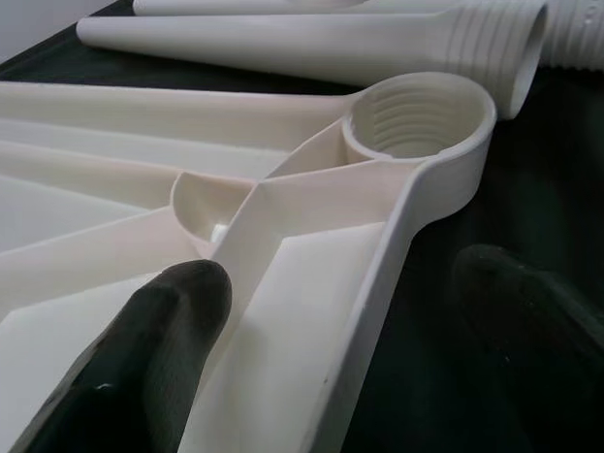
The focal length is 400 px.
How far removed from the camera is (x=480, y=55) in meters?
0.16

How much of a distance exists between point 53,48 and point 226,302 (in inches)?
19.85

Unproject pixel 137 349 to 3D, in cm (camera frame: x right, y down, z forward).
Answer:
(-2.6, 1.9, 6.2)

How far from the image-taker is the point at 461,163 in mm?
138

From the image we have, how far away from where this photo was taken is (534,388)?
0.07 m

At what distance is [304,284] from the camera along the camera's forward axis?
5.89 inches

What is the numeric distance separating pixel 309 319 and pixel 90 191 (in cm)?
15.2

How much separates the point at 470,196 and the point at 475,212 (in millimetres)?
10

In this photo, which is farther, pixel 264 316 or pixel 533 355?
pixel 264 316

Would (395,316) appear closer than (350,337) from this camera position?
No

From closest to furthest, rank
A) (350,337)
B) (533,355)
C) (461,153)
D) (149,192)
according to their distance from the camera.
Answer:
1. (533,355)
2. (350,337)
3. (461,153)
4. (149,192)

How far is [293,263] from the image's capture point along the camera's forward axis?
0.16 m

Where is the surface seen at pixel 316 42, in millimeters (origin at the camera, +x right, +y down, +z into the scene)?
(8, -102, 219)

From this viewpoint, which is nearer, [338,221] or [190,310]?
[190,310]

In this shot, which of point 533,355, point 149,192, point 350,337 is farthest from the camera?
point 149,192

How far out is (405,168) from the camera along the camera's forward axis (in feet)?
0.45

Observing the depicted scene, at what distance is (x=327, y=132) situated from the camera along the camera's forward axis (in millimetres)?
175

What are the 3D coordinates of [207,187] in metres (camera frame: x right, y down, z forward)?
(-0.040, -0.017, 0.170)

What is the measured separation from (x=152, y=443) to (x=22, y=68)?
20.31 inches

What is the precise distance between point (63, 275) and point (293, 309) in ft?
0.34

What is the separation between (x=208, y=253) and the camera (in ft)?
0.47

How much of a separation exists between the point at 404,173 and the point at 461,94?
1.87 inches

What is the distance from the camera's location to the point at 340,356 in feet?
0.31
